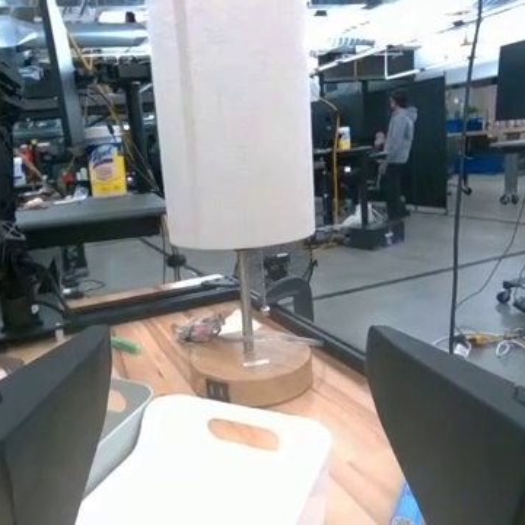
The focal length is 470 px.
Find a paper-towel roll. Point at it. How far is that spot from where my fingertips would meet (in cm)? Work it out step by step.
Where the fingertips would meet: at (241, 346), depth ≈ 10.9 cm
Paper-towel roll: at (228, 44), depth ≈ 38.7 cm
Ahead = object depth - fingertip depth = 38.7 - 10.9 = 27.8 cm
Right of the fingertips ≈ 1.6 cm
Down from the fingertips ≈ -20.1 cm
Straight-line distance = √(ahead² + right² + down²) = √(27.8² + 1.6² + (-20.1)²) = 34.3 cm
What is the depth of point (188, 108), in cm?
40.2
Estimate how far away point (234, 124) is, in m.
0.403
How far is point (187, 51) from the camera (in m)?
0.389
